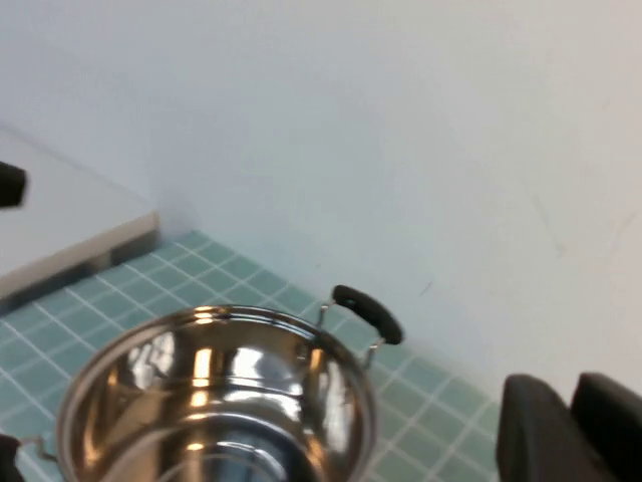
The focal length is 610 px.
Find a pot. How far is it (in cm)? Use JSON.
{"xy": [246, 394], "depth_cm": 57.1}
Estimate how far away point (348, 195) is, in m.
0.71
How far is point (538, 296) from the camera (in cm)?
62.3
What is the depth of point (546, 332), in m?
0.64
